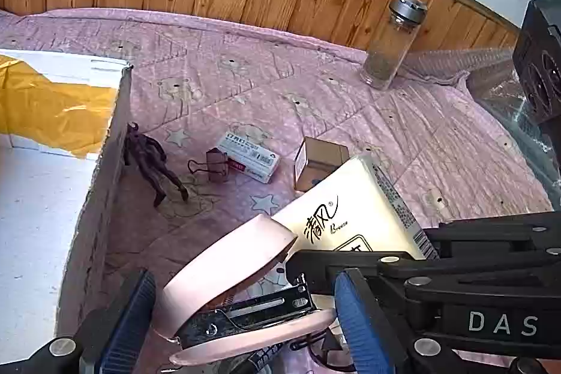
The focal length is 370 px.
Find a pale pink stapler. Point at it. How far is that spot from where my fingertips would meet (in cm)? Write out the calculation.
Where the fingertips would meet: at (243, 274), depth ≈ 13.1 cm
Pale pink stapler: at (196, 314), depth ≈ 11.0 cm
Forward = object depth - fingertip depth = 11.0 - 13.1 = -2.1 cm
Right of the fingertips ≈ -1.5 cm
Down from the fingertips ≈ 0.8 cm
Total distance = √(forward² + right² + down²) = √((-2.1)² + (-1.5)² + 0.8²) = 2.7 cm
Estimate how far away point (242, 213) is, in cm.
36.4
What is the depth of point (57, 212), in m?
0.31
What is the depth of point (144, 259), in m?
0.30
